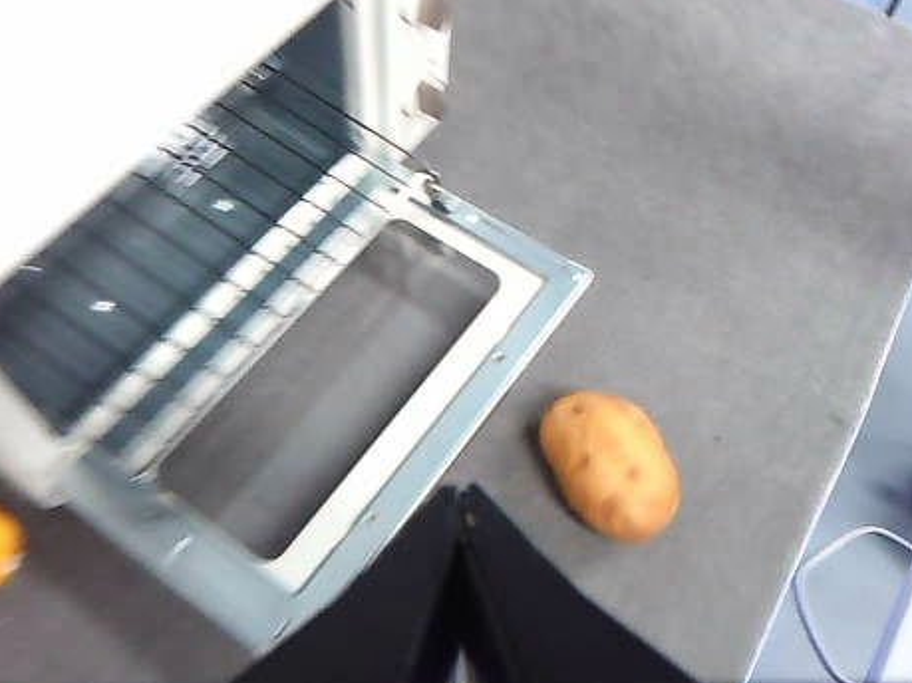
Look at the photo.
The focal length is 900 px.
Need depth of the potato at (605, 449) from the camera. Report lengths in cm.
50.1
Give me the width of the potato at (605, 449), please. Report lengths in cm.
6.4
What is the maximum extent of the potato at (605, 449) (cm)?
9.0
